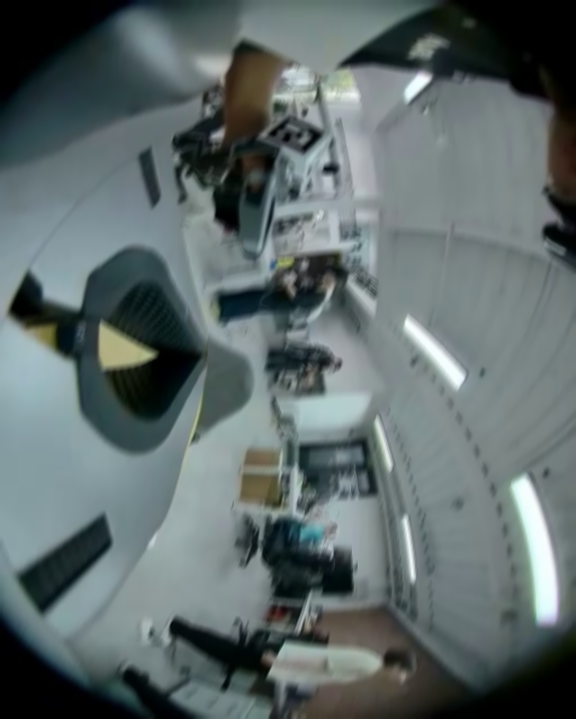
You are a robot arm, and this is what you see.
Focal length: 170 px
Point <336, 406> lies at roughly 4.14m from the camera.
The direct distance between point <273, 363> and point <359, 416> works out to 2.83m.
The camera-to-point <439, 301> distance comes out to 1.84m.
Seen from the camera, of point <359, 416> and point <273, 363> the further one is point <359, 416>.
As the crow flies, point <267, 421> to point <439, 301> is 3.81m.
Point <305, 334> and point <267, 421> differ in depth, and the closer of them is point <267, 421>.
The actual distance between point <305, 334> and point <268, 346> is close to 1.73m.
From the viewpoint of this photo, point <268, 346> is 4.07m away.
